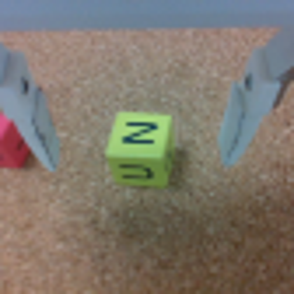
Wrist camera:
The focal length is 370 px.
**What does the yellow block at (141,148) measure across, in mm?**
Approximately 38 millimetres

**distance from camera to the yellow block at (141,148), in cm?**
Approximately 20.9 centimetres

